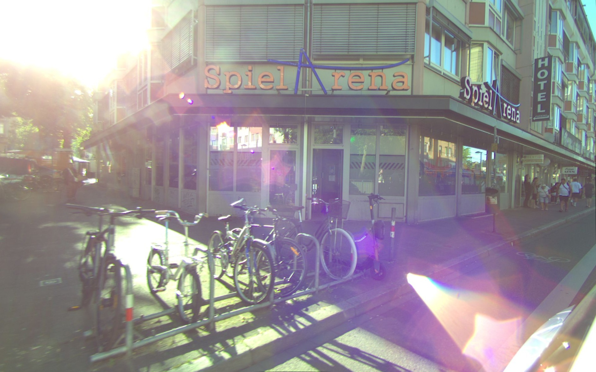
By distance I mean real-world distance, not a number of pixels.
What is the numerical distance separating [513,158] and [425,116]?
1065 cm

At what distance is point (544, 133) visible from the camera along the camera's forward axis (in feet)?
56.1

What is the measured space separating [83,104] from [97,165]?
11707 mm

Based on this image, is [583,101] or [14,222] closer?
[14,222]

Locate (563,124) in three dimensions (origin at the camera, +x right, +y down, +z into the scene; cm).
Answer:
(2023, -420, 2313)

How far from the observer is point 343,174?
9.67 m

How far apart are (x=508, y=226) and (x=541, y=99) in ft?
31.0

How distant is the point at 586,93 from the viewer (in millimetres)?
29125

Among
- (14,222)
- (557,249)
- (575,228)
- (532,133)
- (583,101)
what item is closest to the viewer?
(557,249)

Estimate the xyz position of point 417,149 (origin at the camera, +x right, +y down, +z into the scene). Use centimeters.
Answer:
(375, -97, 939)

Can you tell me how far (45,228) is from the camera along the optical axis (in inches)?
282

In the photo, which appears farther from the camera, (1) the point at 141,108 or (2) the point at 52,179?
(2) the point at 52,179

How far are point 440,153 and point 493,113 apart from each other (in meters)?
3.48

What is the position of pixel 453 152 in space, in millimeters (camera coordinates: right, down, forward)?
(5744, -1021, 11116)

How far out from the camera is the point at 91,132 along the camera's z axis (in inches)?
777

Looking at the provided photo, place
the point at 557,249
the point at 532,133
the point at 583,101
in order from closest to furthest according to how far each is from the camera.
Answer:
the point at 557,249, the point at 532,133, the point at 583,101

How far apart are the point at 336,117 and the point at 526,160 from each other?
1372cm

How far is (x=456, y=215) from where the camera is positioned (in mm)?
11270

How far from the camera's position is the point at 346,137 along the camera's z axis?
9604 mm

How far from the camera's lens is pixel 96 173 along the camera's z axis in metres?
25.2

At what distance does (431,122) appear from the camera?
9.45 metres

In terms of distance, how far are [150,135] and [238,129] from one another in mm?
5436

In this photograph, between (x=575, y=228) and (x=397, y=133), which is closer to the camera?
(x=397, y=133)
